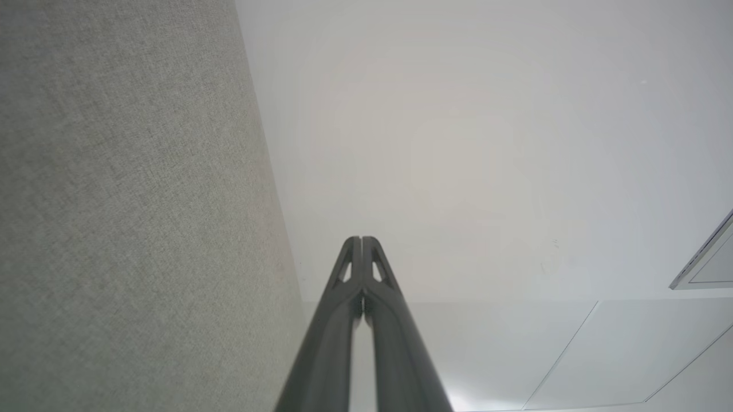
is the point at [98, 179] behind the point at [215, 387] depth-wise Answer: no
Say how far the point at [98, 179] is from the point at [278, 355]. Report lengths in millimetres. Answer: 338 mm
depth check: the point at [267, 323] vs the point at [77, 383], which is farther Answer: the point at [267, 323]
between the point at [434, 24] and the point at [95, 318] which is further from camera Answer: the point at [434, 24]
Please determine how far apart the point at [434, 24] and the point at [77, 383] are. Report lengths in millimetres. Answer: 541 mm
